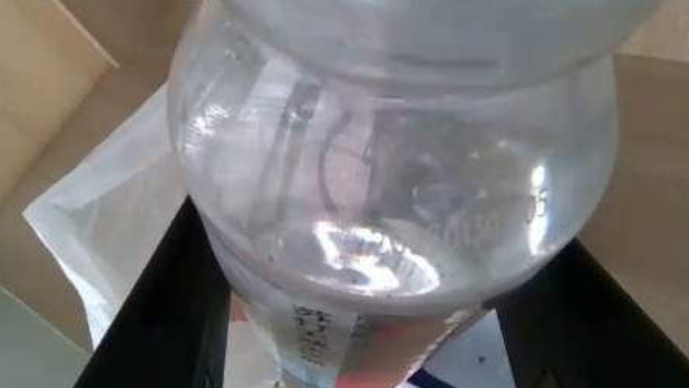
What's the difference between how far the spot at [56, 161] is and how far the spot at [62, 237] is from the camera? That's about 35.6 cm.
